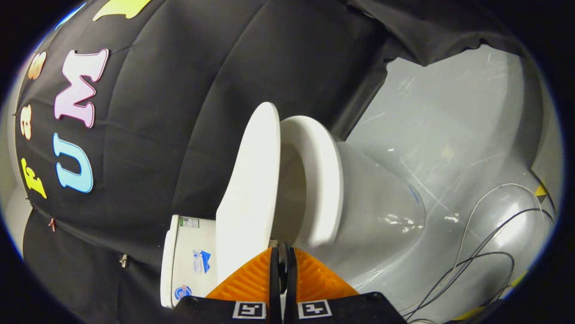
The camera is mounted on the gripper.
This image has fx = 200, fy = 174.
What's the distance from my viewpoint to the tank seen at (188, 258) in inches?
14.3 inches.
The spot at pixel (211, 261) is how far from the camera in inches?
14.8 inches.
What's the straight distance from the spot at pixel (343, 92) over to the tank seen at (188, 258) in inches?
32.2 inches.
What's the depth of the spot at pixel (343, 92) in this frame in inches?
28.4 inches.
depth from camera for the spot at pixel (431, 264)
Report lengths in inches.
12.8 inches.
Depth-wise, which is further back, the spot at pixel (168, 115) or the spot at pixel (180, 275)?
The spot at pixel (168, 115).
